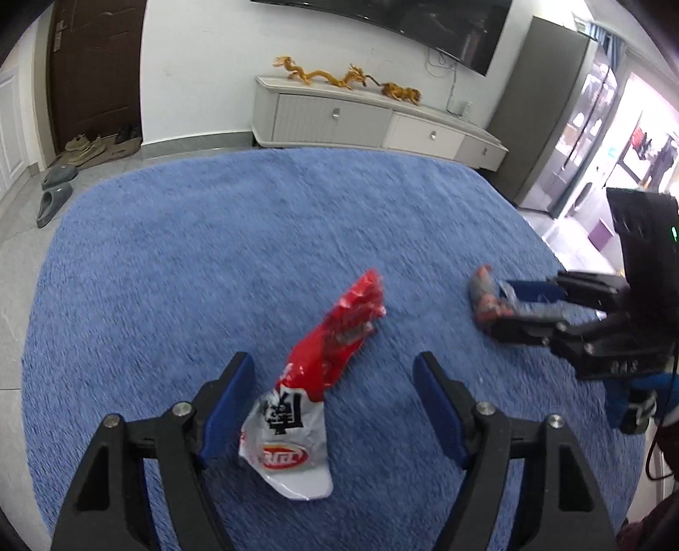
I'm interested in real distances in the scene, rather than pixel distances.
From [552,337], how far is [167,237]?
25.8cm

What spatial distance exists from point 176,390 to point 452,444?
0.390 feet

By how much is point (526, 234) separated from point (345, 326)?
344mm

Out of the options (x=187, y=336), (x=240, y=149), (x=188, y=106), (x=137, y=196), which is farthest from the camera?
(x=240, y=149)

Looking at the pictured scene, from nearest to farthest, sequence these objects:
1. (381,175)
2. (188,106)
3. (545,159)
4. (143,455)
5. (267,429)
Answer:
1. (143,455)
2. (267,429)
3. (381,175)
4. (188,106)
5. (545,159)

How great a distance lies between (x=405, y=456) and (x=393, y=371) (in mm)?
48

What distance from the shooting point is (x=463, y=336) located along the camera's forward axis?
16.3 cm

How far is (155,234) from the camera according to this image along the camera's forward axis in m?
0.157

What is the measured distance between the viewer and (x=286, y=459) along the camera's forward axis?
0.084m

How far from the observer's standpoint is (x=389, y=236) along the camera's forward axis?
21.2 centimetres

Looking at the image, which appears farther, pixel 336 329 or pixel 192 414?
pixel 336 329

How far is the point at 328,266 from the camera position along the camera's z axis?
0.175m

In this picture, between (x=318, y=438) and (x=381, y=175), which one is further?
(x=381, y=175)

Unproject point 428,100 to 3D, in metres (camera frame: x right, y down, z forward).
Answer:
(0.592, -1.169, 1.422)

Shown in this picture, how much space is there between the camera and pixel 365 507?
3.38 inches

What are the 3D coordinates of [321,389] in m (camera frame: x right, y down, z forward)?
(-0.007, 0.044, 0.097)

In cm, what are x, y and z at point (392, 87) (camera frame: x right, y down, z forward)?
(28.9, -102.1, 116.4)

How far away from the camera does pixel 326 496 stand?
82mm

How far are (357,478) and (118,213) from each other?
250mm

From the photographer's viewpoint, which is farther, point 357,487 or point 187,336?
point 187,336

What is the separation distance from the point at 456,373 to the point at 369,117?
4.214ft

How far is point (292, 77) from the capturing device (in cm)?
98.1

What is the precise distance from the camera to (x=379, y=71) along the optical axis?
1173mm
